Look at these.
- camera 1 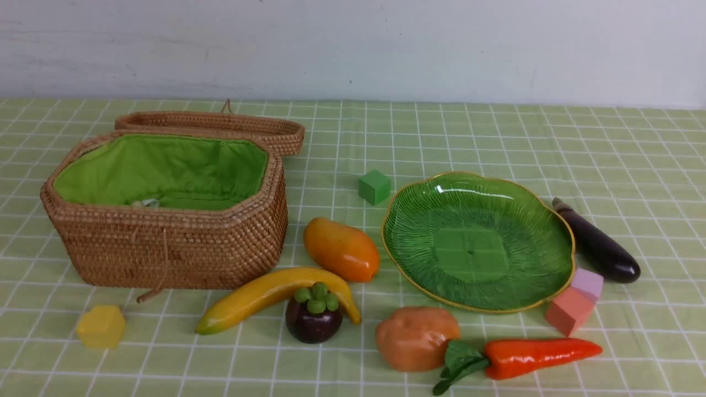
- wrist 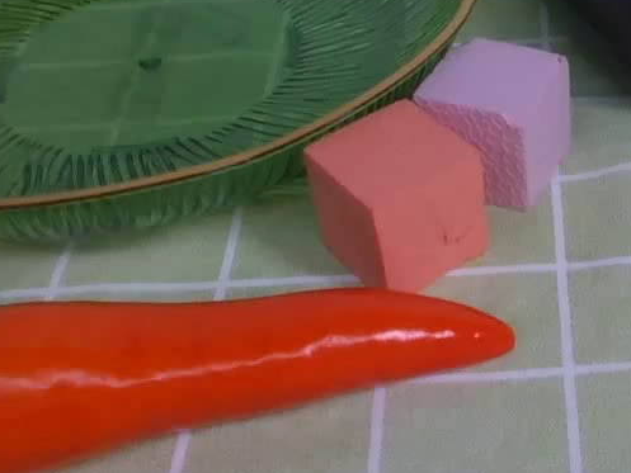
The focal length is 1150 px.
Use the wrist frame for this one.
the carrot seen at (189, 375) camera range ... 275 mm.
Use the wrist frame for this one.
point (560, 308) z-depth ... 302 mm.
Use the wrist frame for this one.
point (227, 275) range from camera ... 335 mm.
